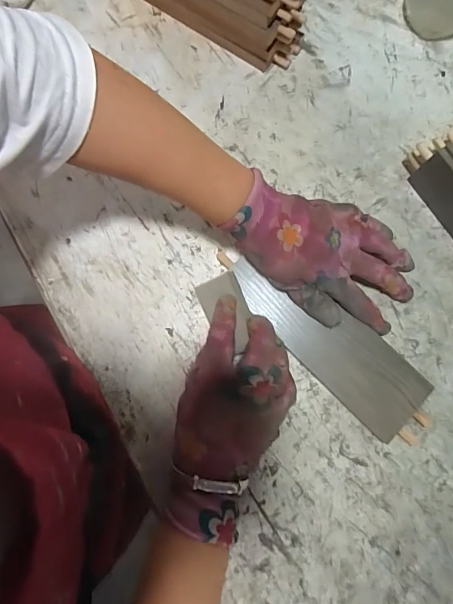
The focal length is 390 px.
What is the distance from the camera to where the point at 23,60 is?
19.7cm

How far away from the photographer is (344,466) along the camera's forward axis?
0.374 meters

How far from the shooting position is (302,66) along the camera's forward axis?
396mm

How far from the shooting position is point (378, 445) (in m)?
0.374

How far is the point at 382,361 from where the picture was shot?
363 mm

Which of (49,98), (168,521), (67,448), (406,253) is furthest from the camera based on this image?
(406,253)

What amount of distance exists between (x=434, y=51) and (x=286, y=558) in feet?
1.690

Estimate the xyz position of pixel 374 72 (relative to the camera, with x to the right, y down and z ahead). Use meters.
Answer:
(0.160, -0.250, 0.391)

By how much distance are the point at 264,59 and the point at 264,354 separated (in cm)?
29.8

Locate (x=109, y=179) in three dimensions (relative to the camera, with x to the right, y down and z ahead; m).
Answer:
(-0.125, -0.135, 0.410)

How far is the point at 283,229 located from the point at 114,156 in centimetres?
14.8

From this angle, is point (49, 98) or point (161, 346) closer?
point (49, 98)

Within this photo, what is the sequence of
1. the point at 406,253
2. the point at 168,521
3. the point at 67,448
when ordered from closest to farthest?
1. the point at 67,448
2. the point at 168,521
3. the point at 406,253

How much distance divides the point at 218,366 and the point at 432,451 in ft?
0.705

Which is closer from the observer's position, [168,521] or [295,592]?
[168,521]

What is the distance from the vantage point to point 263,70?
0.399m

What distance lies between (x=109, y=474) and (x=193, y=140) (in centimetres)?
26.5

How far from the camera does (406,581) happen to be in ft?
1.209

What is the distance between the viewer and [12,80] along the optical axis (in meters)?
0.196

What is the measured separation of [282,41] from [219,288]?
10.40 inches

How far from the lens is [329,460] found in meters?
0.375

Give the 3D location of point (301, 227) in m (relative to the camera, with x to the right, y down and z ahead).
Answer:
(0.064, -0.067, 0.330)

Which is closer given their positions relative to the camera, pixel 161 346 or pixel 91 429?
pixel 91 429
